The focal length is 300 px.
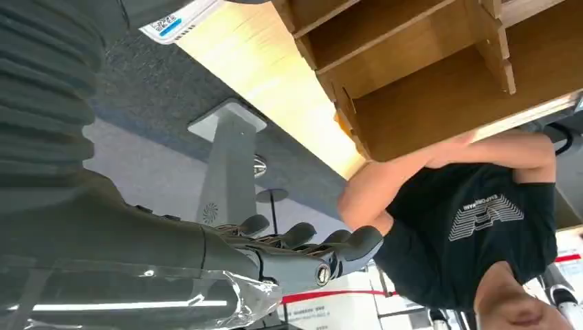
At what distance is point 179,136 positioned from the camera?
1598 millimetres

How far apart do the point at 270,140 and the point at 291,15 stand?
1.608 metres

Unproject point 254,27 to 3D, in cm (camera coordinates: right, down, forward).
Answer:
(-3.4, -12.5, 26.5)

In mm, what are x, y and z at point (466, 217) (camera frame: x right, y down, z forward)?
(426, 124, 726)

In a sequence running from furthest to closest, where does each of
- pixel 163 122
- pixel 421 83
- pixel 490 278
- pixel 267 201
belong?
1. pixel 267 201
2. pixel 163 122
3. pixel 490 278
4. pixel 421 83

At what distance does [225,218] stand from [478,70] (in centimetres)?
110.3

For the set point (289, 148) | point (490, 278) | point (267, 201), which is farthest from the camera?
point (267, 201)

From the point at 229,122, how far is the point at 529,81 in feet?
4.353

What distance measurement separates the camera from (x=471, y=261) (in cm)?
70.8

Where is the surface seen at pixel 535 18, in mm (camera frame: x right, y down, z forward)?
(162, -100, 198)

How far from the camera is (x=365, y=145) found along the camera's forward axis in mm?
223

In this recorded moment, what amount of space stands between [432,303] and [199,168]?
1569 mm

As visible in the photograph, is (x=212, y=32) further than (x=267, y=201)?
No

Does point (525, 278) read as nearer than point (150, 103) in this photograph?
Yes

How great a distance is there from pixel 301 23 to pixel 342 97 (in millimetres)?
65

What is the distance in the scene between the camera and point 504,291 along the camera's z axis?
65.7cm

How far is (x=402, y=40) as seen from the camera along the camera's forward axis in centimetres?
21.3

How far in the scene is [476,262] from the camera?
0.707 m

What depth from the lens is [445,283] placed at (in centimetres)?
70.0

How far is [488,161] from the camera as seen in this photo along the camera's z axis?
72.6cm

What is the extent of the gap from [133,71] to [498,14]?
130.5 cm

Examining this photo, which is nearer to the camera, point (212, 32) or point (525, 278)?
point (212, 32)

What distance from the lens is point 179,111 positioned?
1427mm
